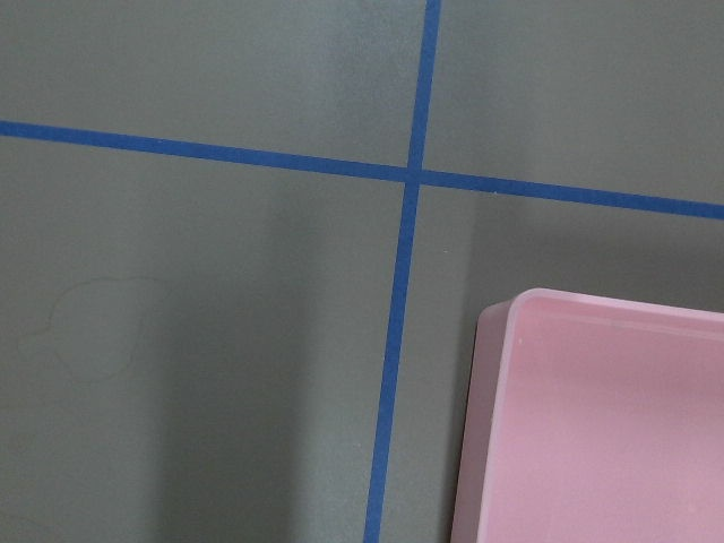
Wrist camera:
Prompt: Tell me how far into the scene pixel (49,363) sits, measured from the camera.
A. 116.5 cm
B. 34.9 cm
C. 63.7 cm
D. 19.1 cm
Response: B

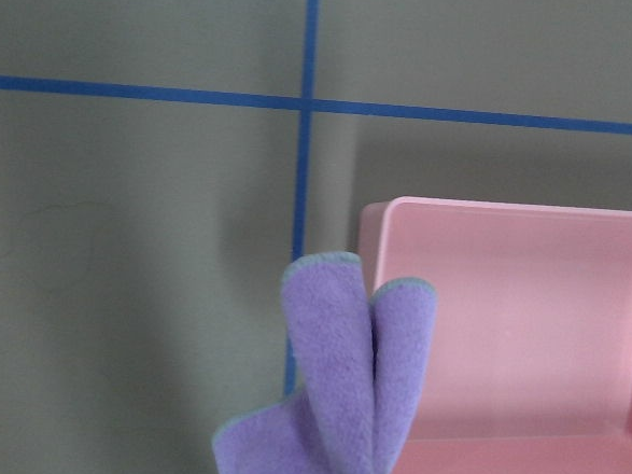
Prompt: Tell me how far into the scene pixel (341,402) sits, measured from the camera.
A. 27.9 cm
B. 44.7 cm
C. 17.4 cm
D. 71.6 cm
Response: C

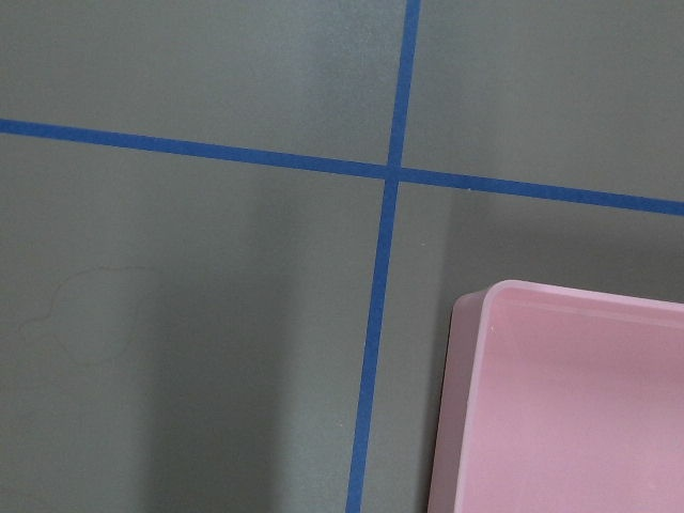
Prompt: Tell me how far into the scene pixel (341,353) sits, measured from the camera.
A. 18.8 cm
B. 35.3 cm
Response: B

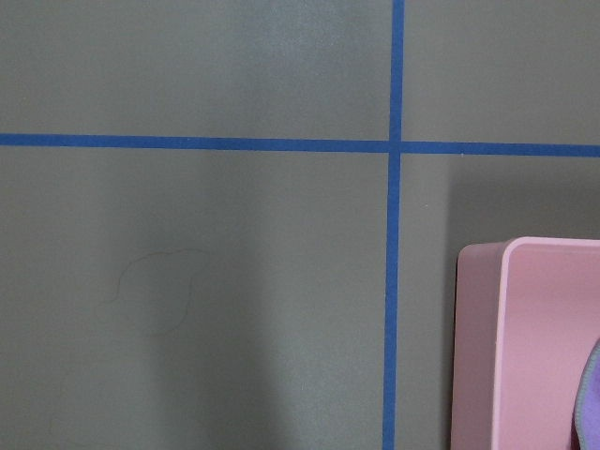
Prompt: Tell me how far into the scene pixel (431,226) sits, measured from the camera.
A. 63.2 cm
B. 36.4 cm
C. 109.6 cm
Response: B

